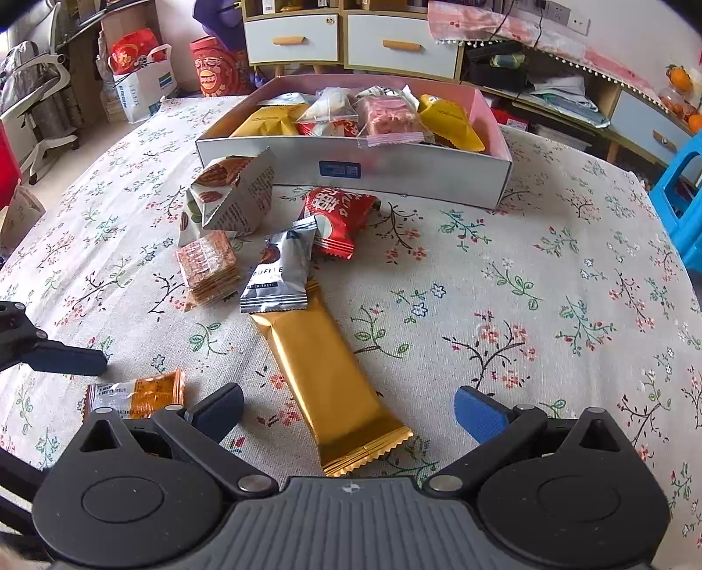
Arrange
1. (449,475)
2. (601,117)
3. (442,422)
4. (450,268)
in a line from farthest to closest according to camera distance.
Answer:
(601,117) > (450,268) > (442,422) > (449,475)

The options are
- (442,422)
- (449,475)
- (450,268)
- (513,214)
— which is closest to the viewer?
(449,475)

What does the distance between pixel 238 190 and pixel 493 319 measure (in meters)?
0.174

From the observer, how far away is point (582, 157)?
317 millimetres

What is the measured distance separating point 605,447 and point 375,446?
0.092 meters

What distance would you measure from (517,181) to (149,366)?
1.099 ft

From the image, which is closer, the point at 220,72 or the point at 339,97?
the point at 339,97

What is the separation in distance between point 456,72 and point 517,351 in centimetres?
103.6

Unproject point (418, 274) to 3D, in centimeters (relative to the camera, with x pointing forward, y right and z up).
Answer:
(19.6, 4.0, 2.2)

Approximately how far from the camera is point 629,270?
20.7 cm

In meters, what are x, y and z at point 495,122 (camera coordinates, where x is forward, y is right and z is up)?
(0.236, 0.127, 0.168)

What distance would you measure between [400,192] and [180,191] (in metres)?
0.203

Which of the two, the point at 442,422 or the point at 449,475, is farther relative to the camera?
the point at 442,422

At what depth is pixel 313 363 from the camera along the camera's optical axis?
0.150m

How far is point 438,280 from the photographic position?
19.4cm

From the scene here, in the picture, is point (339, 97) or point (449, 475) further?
point (339, 97)

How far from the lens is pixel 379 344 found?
0.169 meters

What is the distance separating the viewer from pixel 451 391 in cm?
15.4

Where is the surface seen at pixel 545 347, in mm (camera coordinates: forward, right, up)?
(167, 113, -22)

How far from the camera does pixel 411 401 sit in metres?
0.152

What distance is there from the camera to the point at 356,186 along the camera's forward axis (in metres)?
0.240

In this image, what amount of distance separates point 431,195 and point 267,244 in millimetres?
131

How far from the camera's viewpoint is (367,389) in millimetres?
144
